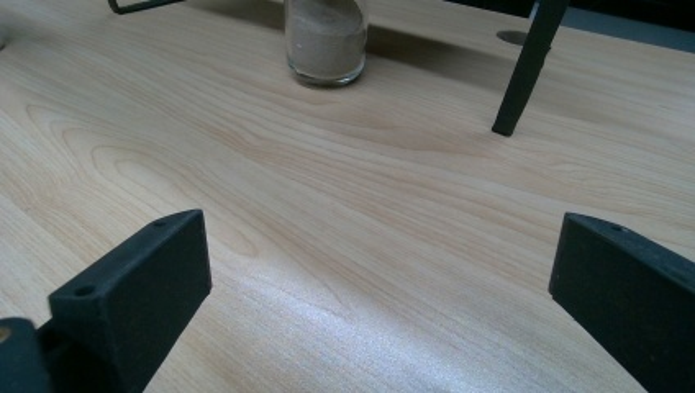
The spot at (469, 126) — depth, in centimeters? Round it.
21
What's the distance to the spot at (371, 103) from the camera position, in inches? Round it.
9
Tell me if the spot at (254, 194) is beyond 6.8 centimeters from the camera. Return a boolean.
True
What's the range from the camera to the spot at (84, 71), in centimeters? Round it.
23
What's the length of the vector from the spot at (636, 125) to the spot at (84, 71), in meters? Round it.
0.36
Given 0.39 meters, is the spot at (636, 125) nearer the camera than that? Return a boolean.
True
